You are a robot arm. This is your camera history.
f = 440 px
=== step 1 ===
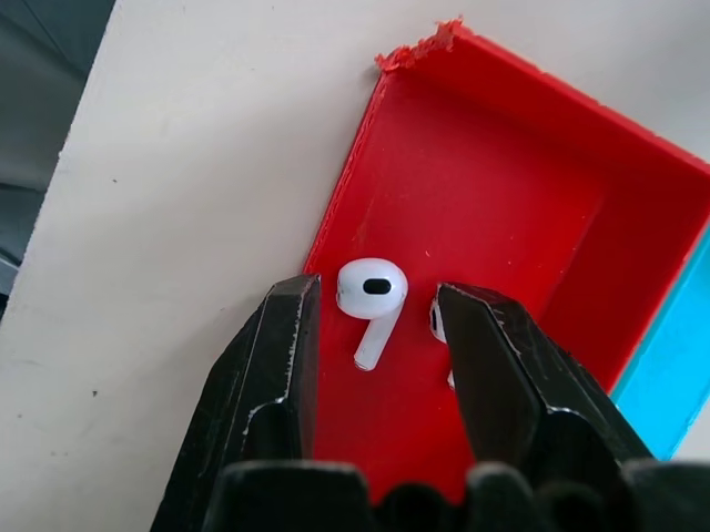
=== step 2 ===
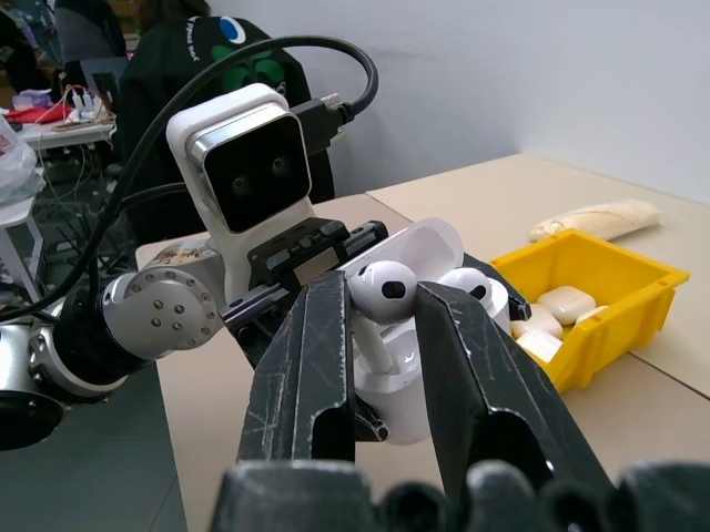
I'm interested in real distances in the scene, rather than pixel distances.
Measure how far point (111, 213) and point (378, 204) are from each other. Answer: ~54.4cm.
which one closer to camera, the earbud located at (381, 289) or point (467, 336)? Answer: Point (467, 336).
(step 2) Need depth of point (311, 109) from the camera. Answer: ~18.3cm.
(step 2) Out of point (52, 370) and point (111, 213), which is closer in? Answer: Point (111, 213).
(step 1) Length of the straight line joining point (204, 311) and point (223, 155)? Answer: ~3.9cm.
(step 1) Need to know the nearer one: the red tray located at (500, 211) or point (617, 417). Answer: Point (617, 417).
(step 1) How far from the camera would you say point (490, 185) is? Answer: ~11.1cm.
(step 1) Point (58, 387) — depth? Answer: ~10.8cm.
